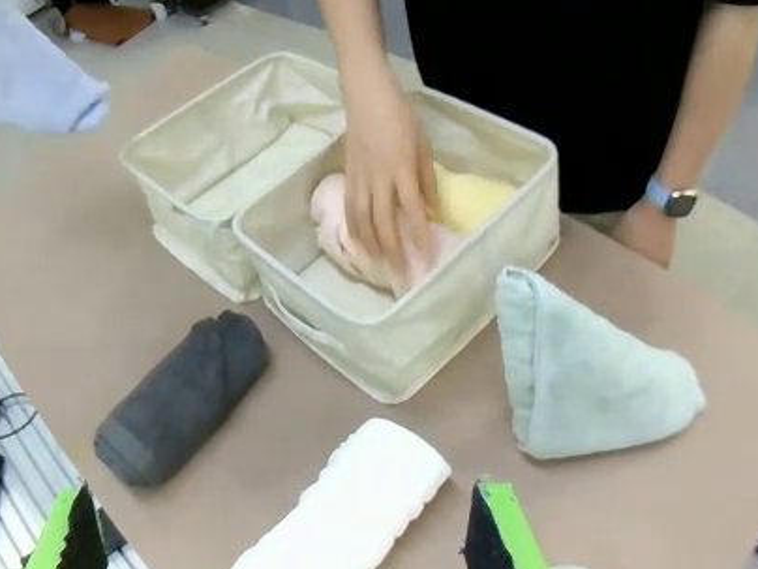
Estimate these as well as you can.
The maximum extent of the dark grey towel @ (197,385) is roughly 206 mm.
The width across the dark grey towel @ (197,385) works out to 86 mm.
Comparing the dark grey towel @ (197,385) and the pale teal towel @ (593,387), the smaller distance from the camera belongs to the pale teal towel.
